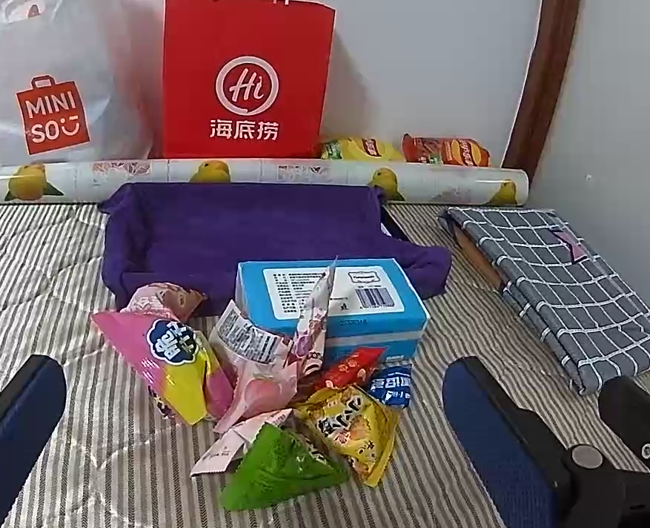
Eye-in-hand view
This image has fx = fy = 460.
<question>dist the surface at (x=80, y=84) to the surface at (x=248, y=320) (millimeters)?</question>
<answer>377 mm</answer>
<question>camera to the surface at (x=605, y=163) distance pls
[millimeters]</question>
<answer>692 mm from the camera.</answer>
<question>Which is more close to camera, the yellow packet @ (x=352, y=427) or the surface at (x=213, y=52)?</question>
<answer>The yellow packet @ (x=352, y=427) is closer.</answer>
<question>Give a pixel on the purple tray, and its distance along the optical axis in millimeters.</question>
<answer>(x=241, y=234), 542 mm</answer>
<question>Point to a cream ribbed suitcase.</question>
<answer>No cream ribbed suitcase in view, so I can't say.</answer>
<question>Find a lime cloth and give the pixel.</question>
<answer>I don't see a lime cloth.</answer>
